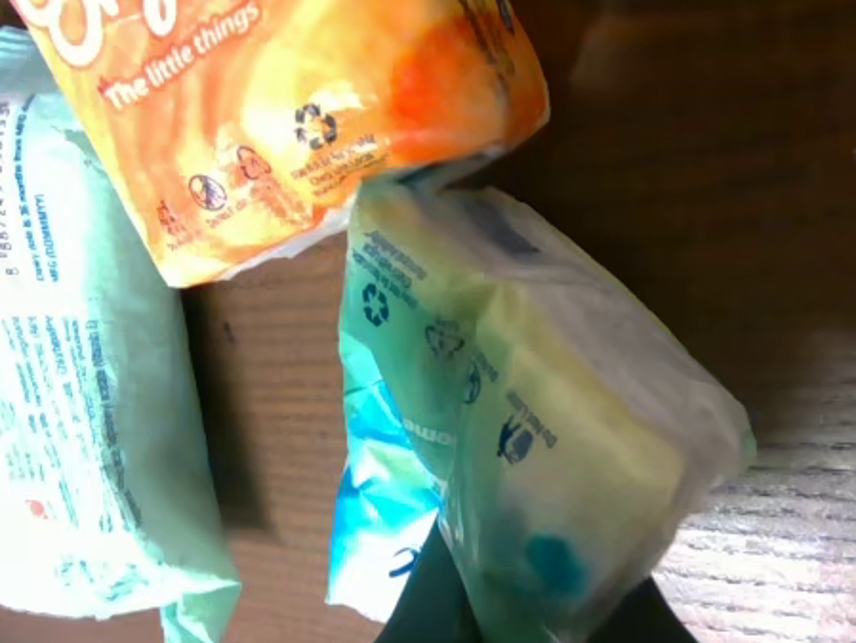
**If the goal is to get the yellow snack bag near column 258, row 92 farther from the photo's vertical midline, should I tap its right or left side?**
right

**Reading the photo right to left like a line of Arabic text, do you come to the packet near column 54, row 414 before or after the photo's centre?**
after

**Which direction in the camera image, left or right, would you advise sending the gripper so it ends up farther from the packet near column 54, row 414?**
right

